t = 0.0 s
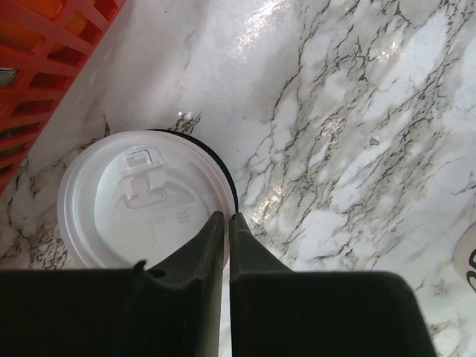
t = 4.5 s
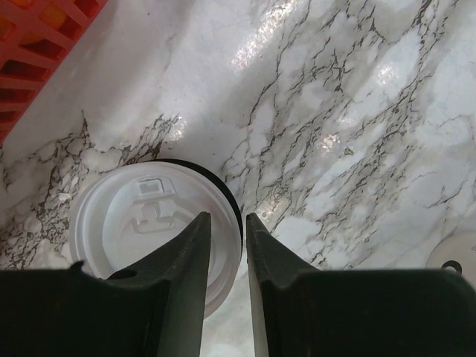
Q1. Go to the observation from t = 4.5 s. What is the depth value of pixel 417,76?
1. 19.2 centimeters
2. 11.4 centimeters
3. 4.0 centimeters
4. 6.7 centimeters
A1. 1

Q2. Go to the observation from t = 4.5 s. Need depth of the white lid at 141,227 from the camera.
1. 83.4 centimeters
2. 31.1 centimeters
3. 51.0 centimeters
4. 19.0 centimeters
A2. 4

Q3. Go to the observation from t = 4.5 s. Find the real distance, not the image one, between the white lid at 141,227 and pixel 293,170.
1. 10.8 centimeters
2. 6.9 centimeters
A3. 1

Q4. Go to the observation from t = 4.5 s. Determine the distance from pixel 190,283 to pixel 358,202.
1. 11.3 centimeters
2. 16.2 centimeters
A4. 2

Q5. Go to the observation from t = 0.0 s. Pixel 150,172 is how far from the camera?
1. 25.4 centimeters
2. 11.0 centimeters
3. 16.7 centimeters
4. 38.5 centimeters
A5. 3

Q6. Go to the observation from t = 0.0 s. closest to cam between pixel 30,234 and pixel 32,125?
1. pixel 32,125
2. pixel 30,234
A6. 1

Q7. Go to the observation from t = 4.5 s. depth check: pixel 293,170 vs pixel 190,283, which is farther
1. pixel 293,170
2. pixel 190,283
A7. 1

